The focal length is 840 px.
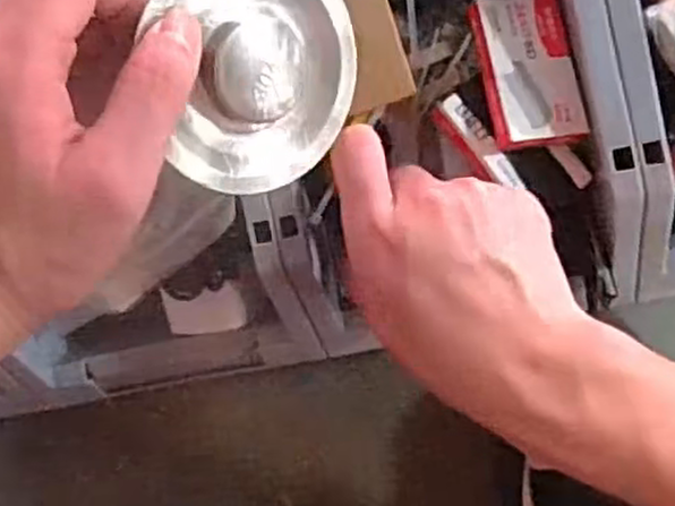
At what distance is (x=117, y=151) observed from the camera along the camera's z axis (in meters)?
0.24

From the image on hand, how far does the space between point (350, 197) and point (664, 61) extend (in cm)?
14.1

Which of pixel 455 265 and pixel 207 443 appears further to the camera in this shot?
pixel 207 443

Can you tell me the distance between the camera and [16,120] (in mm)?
228

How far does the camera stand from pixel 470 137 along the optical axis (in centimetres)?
37.4

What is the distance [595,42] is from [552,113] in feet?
0.11

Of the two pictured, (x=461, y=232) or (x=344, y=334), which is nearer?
(x=461, y=232)

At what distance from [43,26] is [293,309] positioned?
0.20 m

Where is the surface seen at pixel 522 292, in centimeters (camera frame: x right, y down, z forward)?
(7.1, 1.5, 33.2)

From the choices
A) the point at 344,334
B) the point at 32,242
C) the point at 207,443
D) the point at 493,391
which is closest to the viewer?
the point at 32,242

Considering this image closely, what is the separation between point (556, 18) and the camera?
375mm

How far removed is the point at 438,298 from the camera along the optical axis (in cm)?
33.2

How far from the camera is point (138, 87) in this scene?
23.8 cm

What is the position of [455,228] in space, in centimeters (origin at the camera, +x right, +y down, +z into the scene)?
(4.7, -1.0, 33.7)

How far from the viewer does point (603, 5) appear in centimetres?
34.6

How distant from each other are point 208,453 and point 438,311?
23.0 cm

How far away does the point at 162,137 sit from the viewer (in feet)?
0.80

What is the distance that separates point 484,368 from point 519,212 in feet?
0.22

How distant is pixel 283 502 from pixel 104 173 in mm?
317

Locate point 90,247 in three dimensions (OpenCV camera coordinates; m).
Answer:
(-0.073, -0.002, 0.245)

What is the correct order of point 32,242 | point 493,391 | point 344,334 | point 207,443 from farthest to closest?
point 207,443, point 344,334, point 493,391, point 32,242

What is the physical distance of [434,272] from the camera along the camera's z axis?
0.33 metres

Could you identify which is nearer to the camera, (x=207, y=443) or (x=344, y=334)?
(x=344, y=334)
